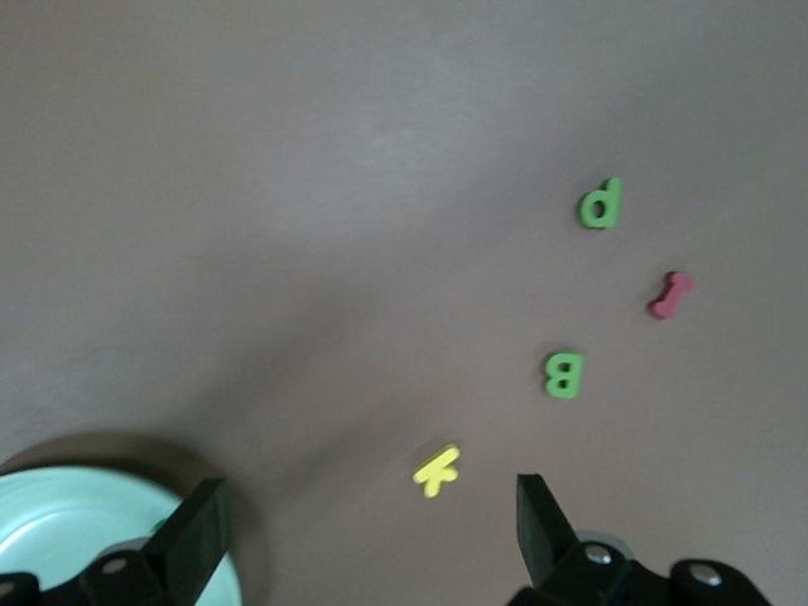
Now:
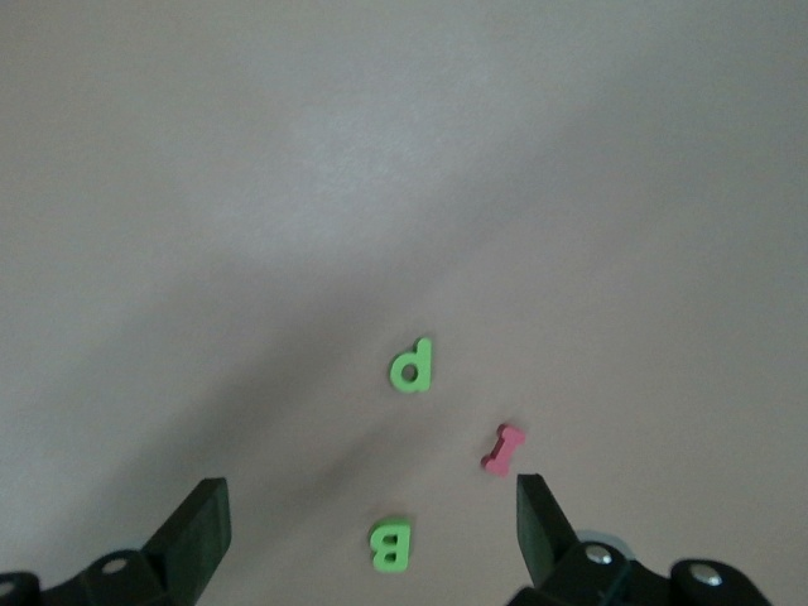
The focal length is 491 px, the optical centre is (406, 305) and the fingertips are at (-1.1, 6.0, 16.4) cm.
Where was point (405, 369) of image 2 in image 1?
[594, 205]
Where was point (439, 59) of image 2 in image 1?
out of view
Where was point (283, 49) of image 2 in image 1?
out of view
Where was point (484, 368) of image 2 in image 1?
[661, 214]
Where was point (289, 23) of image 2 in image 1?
out of view
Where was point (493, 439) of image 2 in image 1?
[659, 286]
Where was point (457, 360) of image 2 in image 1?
[641, 203]
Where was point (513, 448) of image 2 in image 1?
[679, 295]
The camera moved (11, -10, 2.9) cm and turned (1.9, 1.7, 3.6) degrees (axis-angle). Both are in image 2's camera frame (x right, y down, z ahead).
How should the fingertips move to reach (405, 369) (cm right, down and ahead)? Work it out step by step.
In image 1: (594, 205)
Lens distortion: small
Corrected for the turn = (594, 205) rotated by (-1.9, -1.7, -3.6) degrees = (570, 212)
Shift in x = 570 − 405 = 165 px
Pixels from centre = 570 − 406 = 164 px
Depth = (focal length × move right − pixels from centre × move ahead) / shift = (491 × 11 − 164 × 2.9) / 165 = (5401 − 475.6) / 165 = 4925.4 / 165 = 29.9 cm
Right of the camera = (x − centre x) × depth / focal length = (405 − 406) × 29.9 / 491 = -0.1 cm
Down from the camera = (y − centre y) × depth / focal length = (369 − 305) × 29.9 / 491 = 3.9 cm
From the fingertips = (right, down, depth) − fingertips = (-0.1, 3.9, 29.9) − (-1.1, 6.0, 16.4) = (1.0, -2.1, 13.5) cm
Would the fingertips close on that exact spot? no
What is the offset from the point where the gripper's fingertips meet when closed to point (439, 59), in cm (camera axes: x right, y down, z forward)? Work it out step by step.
In image 1: out of view, so can't triangulate
Depth by eye ≈ 28.2 cm
Right of the camera = (x − centre x) × depth / focal length = (439 − 406) × 28.2 / 491 = 1.9 cm
Down from the camera = (y − centre y) × depth / focal length = (59 − 305) × 28.2 / 491 = -14.1 cm
From the fingertips = (right, down, depth) − fingertips = (1.9, -14.1, 28.2) − (-1.1, 6.0, 16.4) = (3.0, -20.1, 11.8) cm
Would the fingertips close on that exact spot? no
